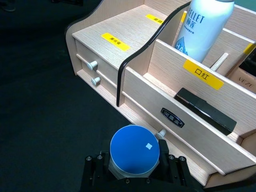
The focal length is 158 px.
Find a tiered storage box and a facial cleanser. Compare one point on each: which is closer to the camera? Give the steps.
Tiered storage box: pixel (132, 24), depth ~ 26.7 cm
Facial cleanser: pixel (203, 28), depth ~ 16.8 cm
Compare the depths: 16.8 < 26.7
Closer to the camera: facial cleanser
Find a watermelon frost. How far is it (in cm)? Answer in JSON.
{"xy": [135, 150], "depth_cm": 15.8}
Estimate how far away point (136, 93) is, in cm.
20.6
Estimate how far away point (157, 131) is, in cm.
23.3
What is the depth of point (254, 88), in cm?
18.3
